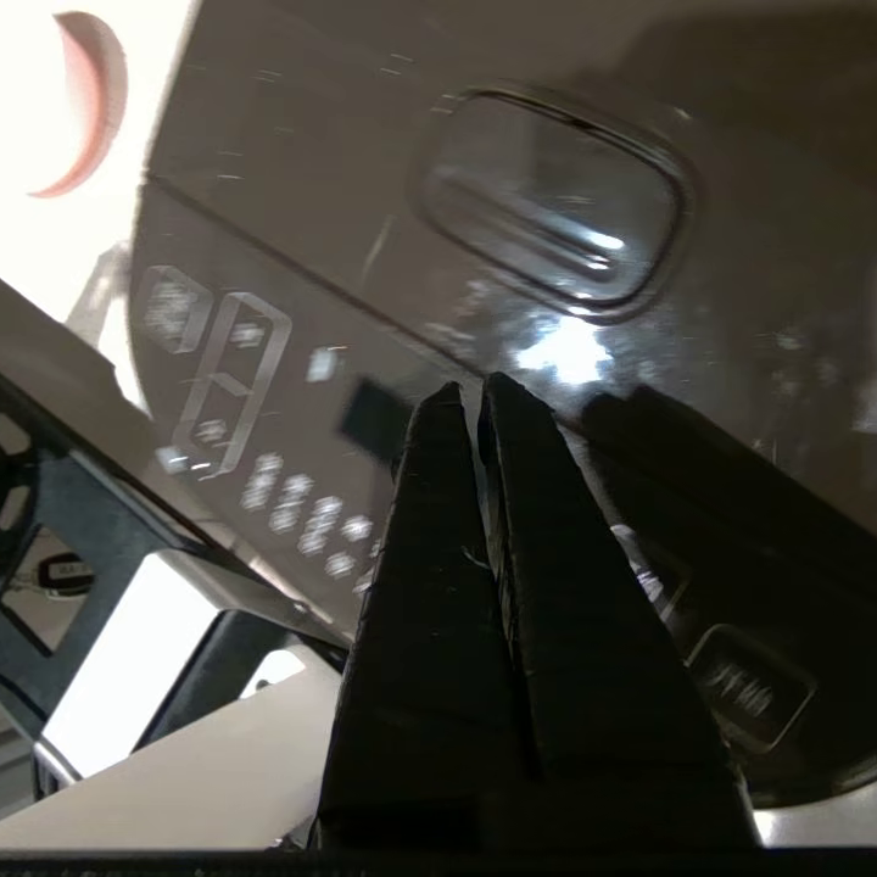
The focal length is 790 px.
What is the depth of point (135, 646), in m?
0.415
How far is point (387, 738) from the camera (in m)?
0.070
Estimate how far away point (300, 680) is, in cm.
37.7
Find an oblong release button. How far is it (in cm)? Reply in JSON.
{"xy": [556, 202], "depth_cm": 17.0}
